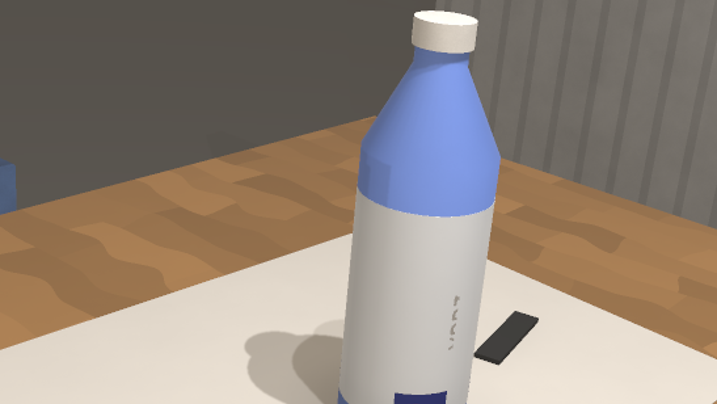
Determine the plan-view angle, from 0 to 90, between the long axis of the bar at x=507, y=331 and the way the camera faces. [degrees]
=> 27
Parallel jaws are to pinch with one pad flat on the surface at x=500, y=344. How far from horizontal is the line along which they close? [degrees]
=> 90
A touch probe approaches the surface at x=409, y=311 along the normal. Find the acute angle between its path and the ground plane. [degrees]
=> 0
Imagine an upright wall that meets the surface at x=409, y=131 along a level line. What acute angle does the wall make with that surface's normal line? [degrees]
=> 63
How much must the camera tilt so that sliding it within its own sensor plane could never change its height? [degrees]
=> 69
